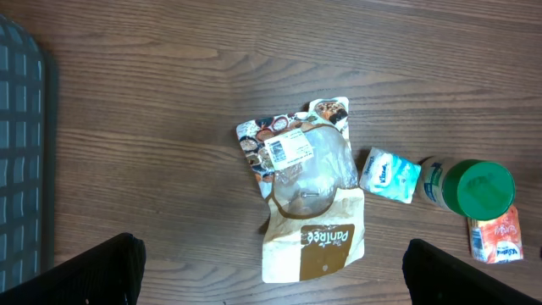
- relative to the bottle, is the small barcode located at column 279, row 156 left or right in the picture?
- left
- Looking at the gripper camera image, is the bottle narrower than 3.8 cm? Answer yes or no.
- no
